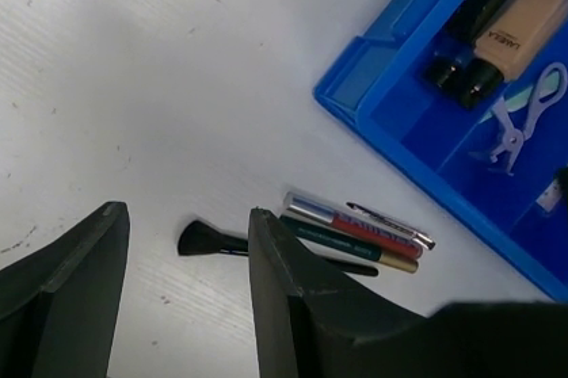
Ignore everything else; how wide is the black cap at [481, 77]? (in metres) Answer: 0.030 metres
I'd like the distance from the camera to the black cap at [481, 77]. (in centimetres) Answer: 34.6 centimetres
